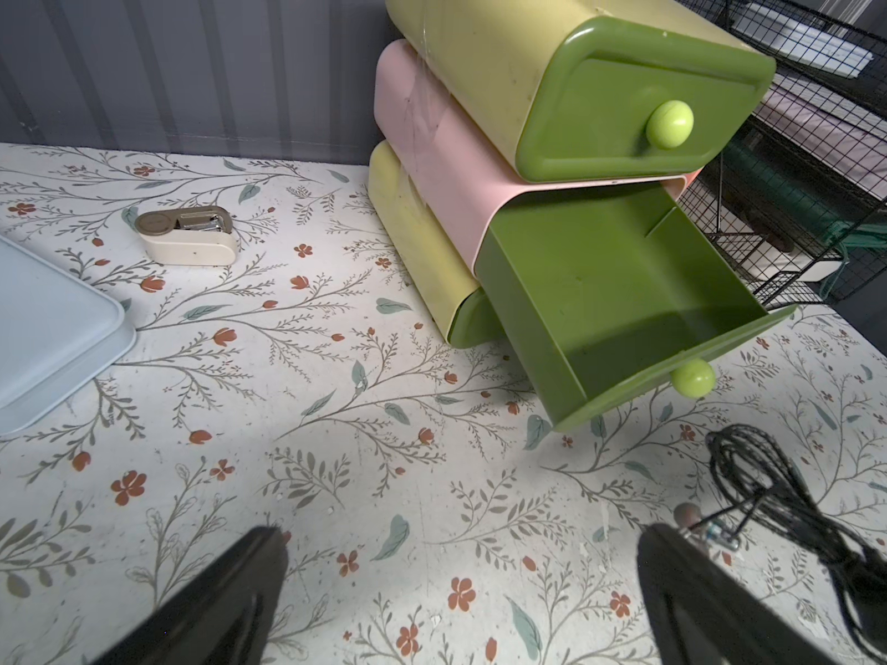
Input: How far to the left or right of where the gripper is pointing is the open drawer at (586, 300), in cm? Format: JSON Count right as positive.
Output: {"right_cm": 10.0}
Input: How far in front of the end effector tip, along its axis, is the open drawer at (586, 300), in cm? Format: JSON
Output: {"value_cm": 20.2}
